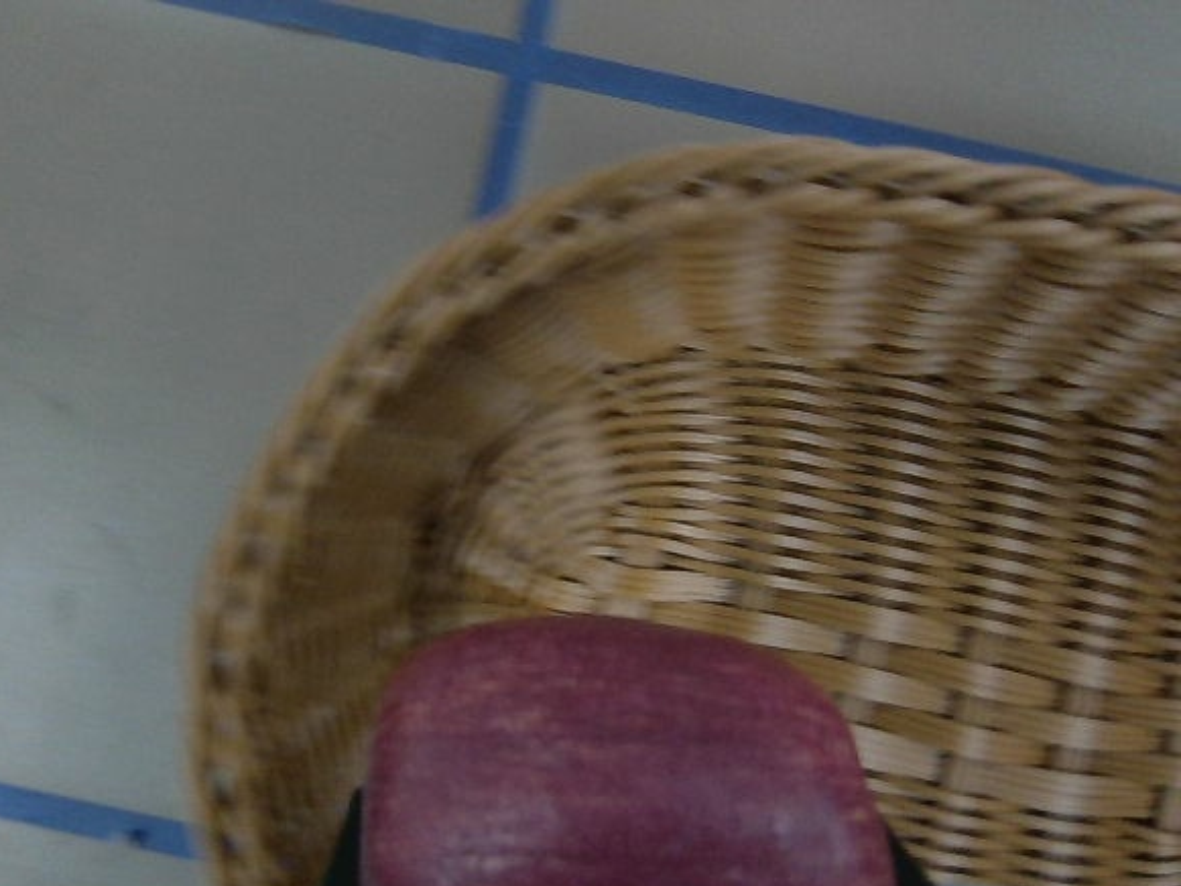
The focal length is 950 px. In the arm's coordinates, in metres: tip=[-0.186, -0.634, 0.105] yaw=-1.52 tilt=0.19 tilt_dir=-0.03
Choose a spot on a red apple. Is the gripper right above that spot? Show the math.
Red apple: at (604, 797)
Where the gripper would land: (604, 827)
Gap right in the image ≈ -0.002 m
Gap up in the image ≈ 0.015 m
Image right, in the arm's axes = (cos(yaw), sin(yaw)) = (cos(-1.52), sin(-1.52)) = (0.051, -0.999)
Image up, in the arm's axes = (-sin(yaw), cos(yaw)) = (0.999, 0.051)
Move = gap right × image right + gap up × image up = -0.002 × (0.051, -0.999) + 0.015 × (0.999, 0.051) = (0.015, 0.003) m
New position = tip + move = (-0.186, -0.634) + (0.015, 0.003) = (-0.171, -0.631) m
Distance to move = √(0.015² + 0.003²) = 0.015 m
Lined up (within 0.02 m)? 0.015 < 0.02, so yes
